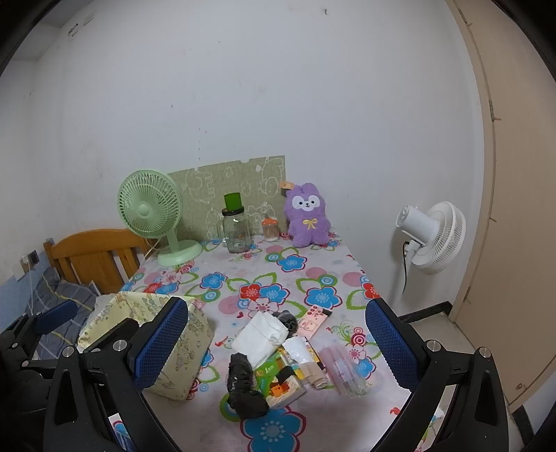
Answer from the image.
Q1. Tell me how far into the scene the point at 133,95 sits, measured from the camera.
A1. 56.0 cm

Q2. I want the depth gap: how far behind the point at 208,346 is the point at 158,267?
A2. 30.8 cm

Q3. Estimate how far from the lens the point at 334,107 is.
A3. 63.7 cm

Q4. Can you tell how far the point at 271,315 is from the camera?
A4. 36.3 cm

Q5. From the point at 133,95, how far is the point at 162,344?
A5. 93.4 cm

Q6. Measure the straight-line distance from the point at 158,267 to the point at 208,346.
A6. 42.6 cm

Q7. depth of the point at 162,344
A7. 7.6 cm

